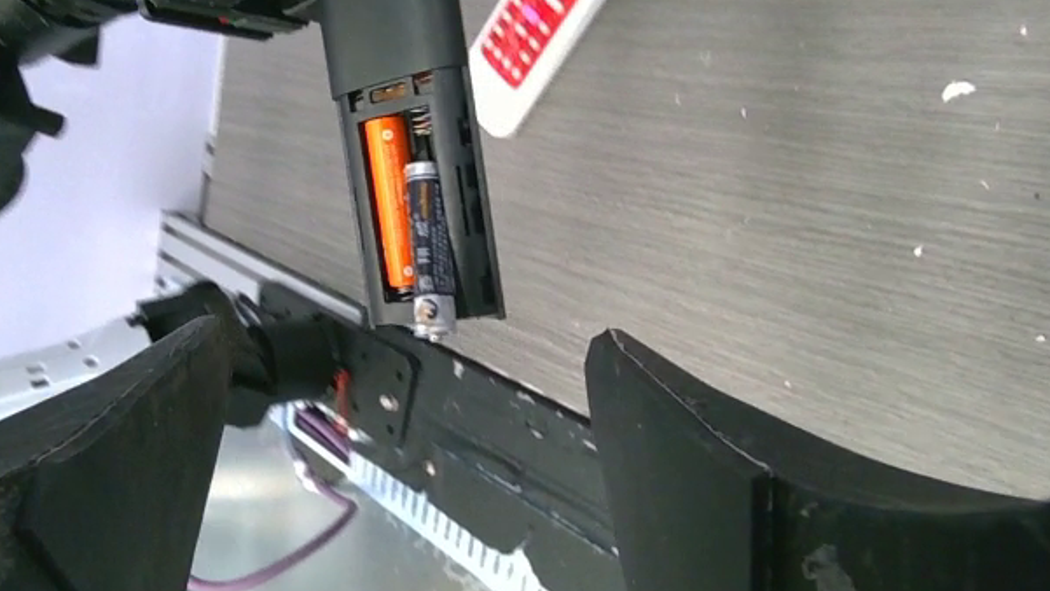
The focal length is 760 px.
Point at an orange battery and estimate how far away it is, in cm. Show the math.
Location: (388, 152)
Edges: (384, 118), (401, 290)
Size in pixels = √((401 − 384)² + (290 − 118)²) = 173 px
Physical size ≈ 4.3 cm
Depth = focal length × physical size ÷ size in pixels = 760 × 4.3 ÷ 173 = 18.9 cm
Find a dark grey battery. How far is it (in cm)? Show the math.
Location: (435, 319)
Edges: (427, 161), (435, 339)
Size in pixels = √((435 − 427)² + (339 − 161)²) = 178 px
Physical size ≈ 4.4 cm
Depth = focal length × physical size ÷ size in pixels = 760 × 4.4 ÷ 178 = 18.8 cm
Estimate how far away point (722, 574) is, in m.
0.085
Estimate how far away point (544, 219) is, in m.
0.435
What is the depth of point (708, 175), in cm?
36.1
